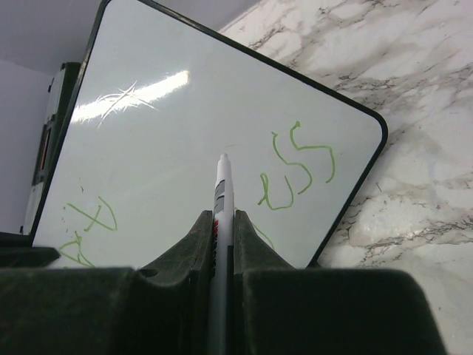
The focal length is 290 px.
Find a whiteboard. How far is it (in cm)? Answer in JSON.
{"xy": [171, 96], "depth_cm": 28.3}
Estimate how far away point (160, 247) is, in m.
0.322
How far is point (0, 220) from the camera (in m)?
0.670
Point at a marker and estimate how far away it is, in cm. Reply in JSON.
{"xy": [224, 206], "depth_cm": 13.9}
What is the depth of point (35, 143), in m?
0.733
